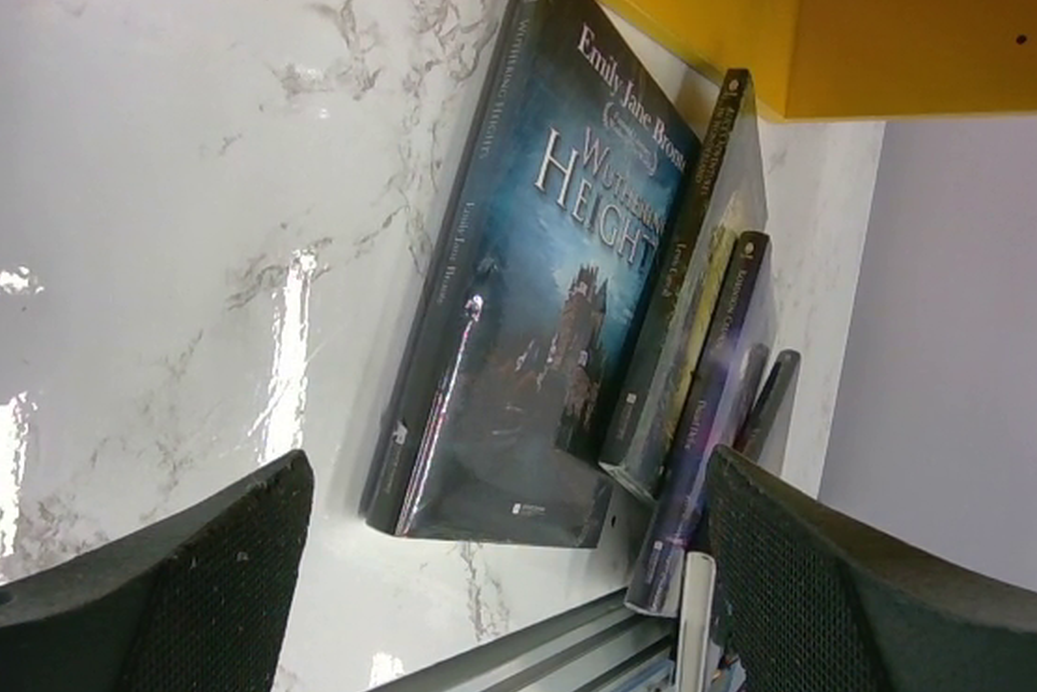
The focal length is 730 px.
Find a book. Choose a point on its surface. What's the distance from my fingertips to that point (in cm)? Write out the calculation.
Where the fingertips would meet: at (503, 455), depth ≈ 14.9 cm
Book: at (582, 152), depth ≈ 29.4 cm
Forward = object depth - fingertip depth = 29.4 - 14.9 = 14.5 cm
Right of the fingertips ≈ 3.0 cm
Down from the fingertips ≈ -10.4 cm
Total distance = sqrt(forward^2 + right^2 + down^2) = sqrt(14.5^2 + 3.0^2 + (-10.4)^2) = 18.1 cm
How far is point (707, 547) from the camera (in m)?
0.395
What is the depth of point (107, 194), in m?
0.176
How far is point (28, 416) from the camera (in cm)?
17.0
